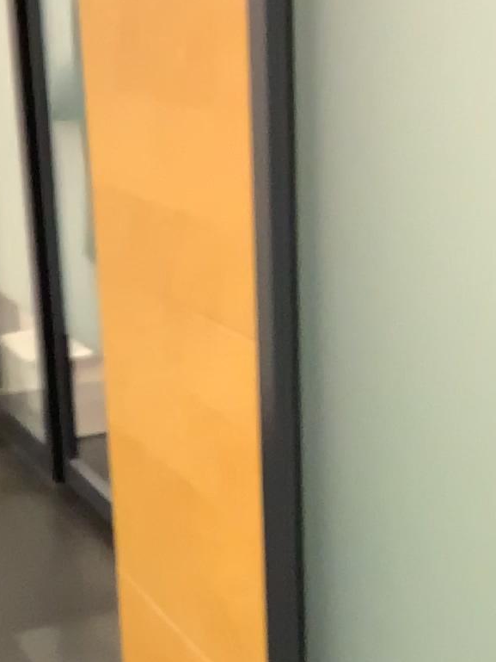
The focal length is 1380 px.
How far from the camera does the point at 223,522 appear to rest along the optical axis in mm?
1806

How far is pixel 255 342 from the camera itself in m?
1.60

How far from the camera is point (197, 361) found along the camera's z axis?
5.92ft

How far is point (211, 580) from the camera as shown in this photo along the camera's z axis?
1.86m

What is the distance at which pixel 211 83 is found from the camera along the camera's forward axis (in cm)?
165

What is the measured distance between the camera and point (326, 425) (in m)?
1.52

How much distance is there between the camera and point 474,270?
1.21 meters

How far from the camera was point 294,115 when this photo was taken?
1.50 meters
